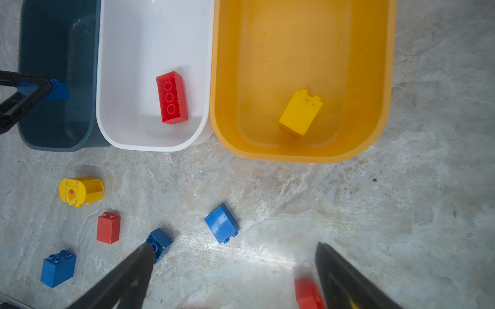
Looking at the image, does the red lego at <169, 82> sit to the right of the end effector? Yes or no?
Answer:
no
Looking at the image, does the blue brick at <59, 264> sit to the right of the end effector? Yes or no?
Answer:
no
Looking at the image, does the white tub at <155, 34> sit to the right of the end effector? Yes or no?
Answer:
no
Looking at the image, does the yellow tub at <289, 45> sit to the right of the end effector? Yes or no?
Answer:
yes
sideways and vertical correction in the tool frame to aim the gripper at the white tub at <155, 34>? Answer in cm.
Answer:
To center the white tub at <155, 34> on the tool axis, the gripper moves 12.4 cm to the left and 12.3 cm up.
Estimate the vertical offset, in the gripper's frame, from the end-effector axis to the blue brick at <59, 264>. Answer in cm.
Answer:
For the arm to point straight at the blue brick at <59, 264>, its up/down shift in the gripper's frame is 21.1 cm down.
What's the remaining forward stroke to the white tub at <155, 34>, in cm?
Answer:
Looks like 27.2 cm.
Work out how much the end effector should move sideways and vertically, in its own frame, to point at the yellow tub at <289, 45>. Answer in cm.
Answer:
The gripper should go 7.4 cm to the right and 10.4 cm up.
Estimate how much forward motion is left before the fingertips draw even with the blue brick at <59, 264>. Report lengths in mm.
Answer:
Looks like 131 mm.
